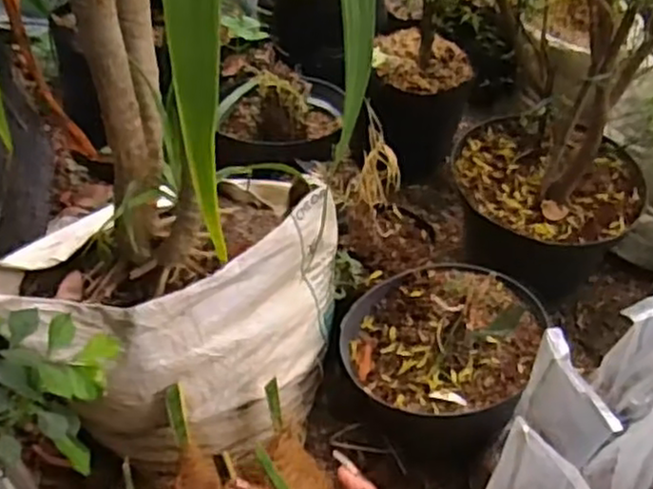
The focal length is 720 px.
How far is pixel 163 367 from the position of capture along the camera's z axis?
74.1cm

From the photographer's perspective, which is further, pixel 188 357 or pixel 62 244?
pixel 62 244

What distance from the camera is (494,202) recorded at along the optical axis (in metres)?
0.99

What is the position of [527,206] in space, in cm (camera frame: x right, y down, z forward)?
(28.0, -5.3, 98.8)

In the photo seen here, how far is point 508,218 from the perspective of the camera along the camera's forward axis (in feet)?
3.19

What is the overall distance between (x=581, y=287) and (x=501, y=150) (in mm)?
257

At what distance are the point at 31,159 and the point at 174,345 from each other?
0.51m

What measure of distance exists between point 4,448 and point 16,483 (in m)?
0.04

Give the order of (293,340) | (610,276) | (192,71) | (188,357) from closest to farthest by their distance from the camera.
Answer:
(192,71)
(188,357)
(293,340)
(610,276)

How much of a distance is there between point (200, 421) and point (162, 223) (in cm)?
21.9

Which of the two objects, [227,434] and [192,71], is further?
[227,434]

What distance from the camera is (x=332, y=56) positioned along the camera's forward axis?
1.42 meters

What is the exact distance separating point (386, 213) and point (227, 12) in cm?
42.6

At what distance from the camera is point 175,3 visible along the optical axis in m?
0.27

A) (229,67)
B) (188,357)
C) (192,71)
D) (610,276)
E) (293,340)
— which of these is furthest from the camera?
(229,67)

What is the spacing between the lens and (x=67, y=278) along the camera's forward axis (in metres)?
0.83

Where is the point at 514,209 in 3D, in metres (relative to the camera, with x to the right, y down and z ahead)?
(0.261, -0.049, 0.982)

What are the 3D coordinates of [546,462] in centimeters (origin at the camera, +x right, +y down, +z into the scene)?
(18.8, 18.7, 60.3)

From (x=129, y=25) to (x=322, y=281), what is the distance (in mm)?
359

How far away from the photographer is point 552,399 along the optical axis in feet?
2.30

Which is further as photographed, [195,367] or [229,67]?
[229,67]

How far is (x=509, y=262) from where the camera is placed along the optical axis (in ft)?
3.54

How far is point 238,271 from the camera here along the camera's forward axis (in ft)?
2.49
